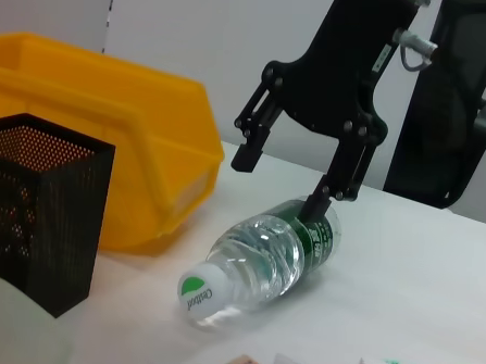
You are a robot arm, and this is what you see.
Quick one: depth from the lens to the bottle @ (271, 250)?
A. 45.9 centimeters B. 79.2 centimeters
A.
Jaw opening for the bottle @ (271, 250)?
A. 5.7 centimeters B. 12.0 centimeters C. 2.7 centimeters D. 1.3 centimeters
A.
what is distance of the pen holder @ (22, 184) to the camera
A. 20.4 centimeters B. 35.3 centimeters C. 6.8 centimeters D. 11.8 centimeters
B.
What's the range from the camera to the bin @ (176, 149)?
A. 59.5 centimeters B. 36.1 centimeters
A.
